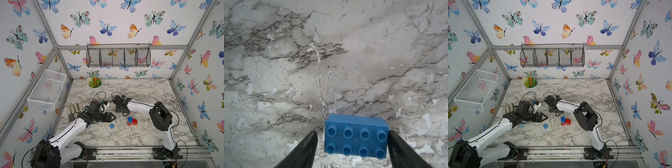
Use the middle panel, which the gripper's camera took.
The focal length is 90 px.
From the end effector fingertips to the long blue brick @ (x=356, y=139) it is 7 mm.
